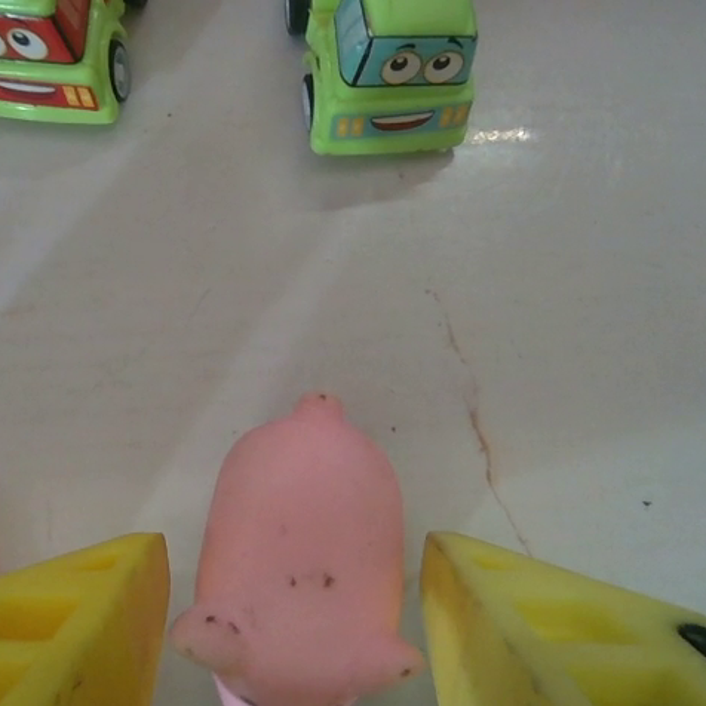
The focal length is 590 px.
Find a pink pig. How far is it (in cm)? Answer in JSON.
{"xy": [294, 616], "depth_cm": 7.6}
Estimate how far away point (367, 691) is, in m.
0.075
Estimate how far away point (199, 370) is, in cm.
10.8
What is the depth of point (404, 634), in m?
0.100
